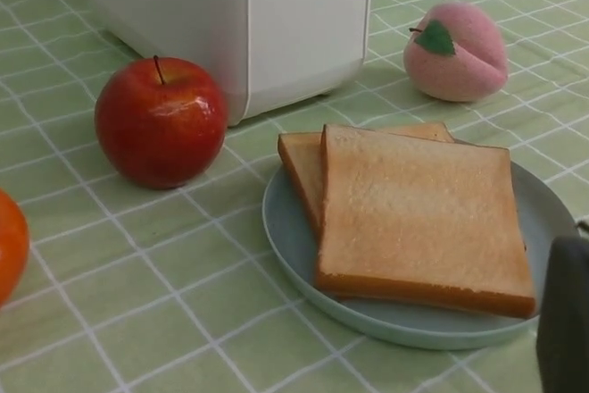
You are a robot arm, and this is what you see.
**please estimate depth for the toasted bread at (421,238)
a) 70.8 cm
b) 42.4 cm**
b)

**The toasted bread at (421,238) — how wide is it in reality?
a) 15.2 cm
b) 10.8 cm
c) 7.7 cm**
b)

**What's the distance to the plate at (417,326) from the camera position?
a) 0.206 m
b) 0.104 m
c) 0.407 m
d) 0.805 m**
c)

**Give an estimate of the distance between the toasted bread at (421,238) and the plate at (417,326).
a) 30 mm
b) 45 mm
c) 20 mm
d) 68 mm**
b)

